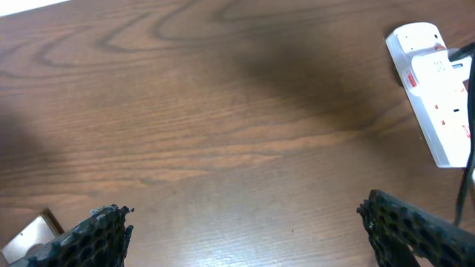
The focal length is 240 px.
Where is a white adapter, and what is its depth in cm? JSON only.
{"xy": [433, 76], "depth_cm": 29.8}
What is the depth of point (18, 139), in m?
0.377
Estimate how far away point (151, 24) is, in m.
0.403
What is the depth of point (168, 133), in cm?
36.3
